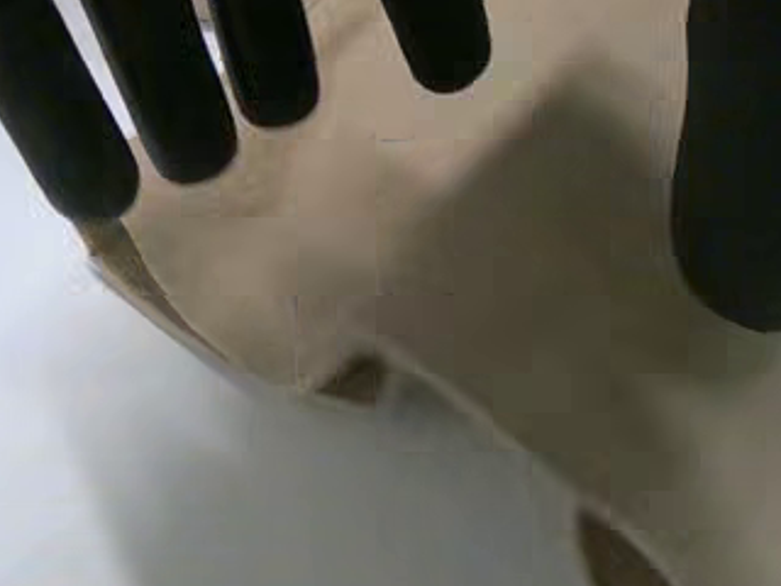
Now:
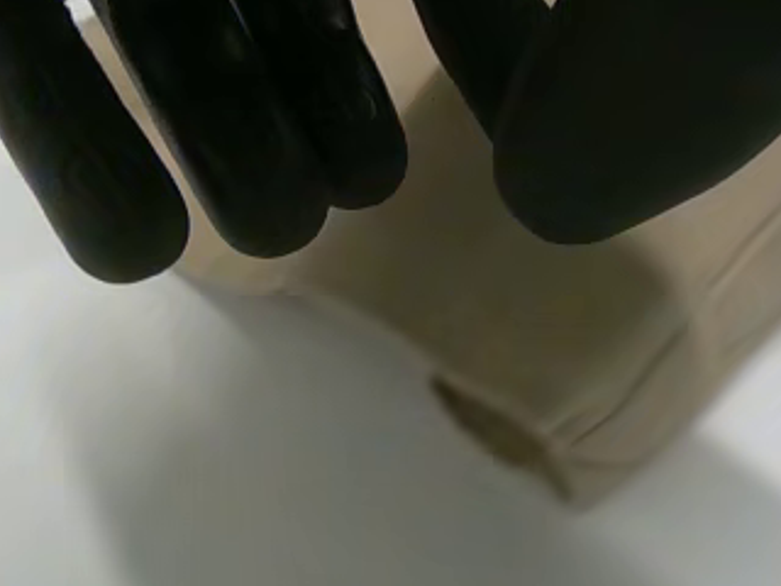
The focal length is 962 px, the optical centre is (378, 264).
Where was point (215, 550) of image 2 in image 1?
out of view
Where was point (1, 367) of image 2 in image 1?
[95, 511]
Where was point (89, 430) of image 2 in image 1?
out of view
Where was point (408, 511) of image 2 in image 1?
out of view
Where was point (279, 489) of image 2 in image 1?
out of view
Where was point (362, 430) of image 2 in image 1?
out of view
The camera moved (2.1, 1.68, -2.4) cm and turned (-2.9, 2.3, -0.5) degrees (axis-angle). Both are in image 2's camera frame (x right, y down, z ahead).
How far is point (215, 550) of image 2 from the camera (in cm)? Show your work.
Same point in image 1: out of view, so can't triangulate
Estimated depth ≈ 16.5 cm
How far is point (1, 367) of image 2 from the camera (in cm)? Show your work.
Same point in image 1: (95, 511)
Lens distortion: small
With the camera's turn undone = (95, 511) rotated by (2.9, -2.3, 0.5) degrees = (54, 460)
Shift in y = 460 − 367 = 93 px
Pixels from centre = 460 − 264 = 196 px
Depth = (focal length × move down − pixels from centre × move ahead) ÷ shift = (962 × 1.68 − 196 × (-2.4)) ÷ 93 = (1616.16 − (-470.4)) ÷ 93 = 2086.56 ÷ 93 = 22.4 cm
